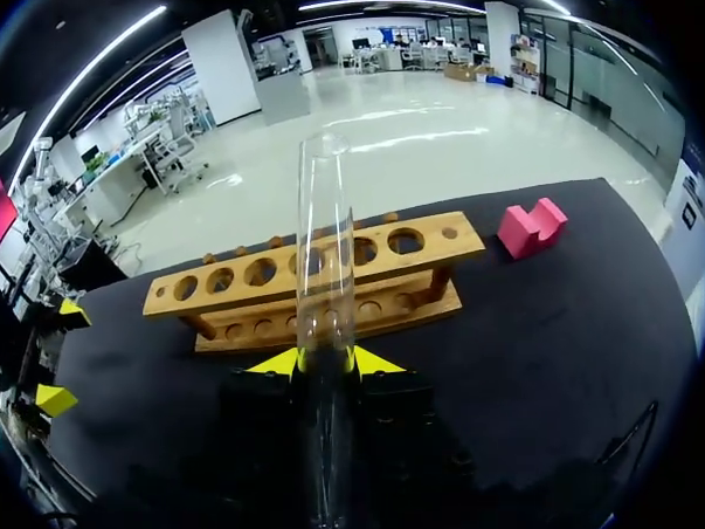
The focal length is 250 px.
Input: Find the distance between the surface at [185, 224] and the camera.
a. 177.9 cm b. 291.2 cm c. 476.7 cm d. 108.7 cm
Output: a. 177.9 cm
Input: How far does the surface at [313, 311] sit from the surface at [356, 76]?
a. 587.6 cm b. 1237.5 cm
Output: a. 587.6 cm
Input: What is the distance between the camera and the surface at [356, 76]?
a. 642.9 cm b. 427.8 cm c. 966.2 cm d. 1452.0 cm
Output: b. 427.8 cm
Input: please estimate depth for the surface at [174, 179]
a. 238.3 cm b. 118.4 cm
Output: a. 238.3 cm
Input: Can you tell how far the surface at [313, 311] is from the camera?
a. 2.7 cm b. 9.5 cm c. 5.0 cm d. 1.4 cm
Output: b. 9.5 cm
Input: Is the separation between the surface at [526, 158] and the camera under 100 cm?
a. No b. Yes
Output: a. No
